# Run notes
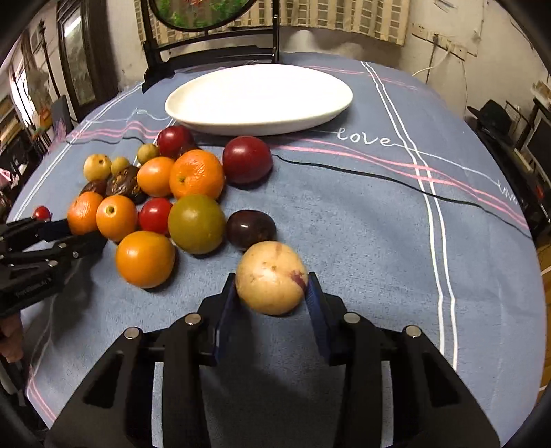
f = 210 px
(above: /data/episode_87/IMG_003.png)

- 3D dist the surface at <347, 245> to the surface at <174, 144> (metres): 0.177
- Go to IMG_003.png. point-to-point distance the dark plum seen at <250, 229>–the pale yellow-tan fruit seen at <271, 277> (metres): 0.033
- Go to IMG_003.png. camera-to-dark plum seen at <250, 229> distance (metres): 0.122
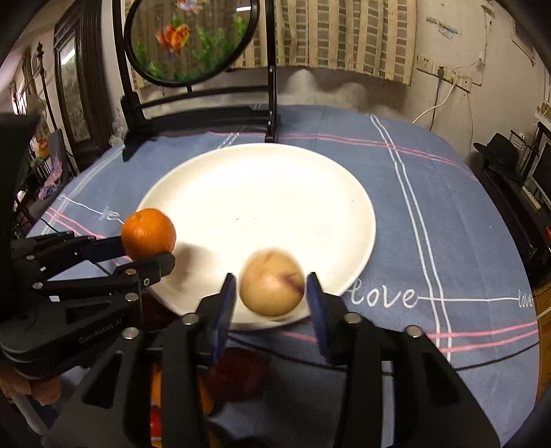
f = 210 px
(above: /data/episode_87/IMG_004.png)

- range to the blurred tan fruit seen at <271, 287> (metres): 0.101
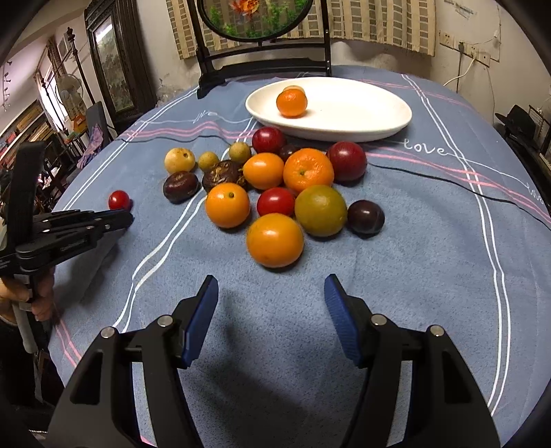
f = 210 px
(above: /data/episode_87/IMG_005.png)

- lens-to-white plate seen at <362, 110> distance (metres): 0.284
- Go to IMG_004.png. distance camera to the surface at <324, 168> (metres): 0.257
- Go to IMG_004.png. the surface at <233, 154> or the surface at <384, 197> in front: surface at <384, 197>
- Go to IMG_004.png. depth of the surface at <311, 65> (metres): 0.690
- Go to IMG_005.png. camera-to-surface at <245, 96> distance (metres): 0.381
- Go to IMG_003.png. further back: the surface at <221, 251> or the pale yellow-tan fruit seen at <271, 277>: surface at <221, 251>
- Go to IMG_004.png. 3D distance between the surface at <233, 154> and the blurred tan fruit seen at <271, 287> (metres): 0.237
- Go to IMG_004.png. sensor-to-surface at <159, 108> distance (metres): 1.023
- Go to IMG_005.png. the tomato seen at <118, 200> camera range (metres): 0.204
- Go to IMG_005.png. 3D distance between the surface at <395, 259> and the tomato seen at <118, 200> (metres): 0.290
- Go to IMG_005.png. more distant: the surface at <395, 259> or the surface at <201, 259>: surface at <201, 259>
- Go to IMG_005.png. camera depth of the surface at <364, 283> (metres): 0.131
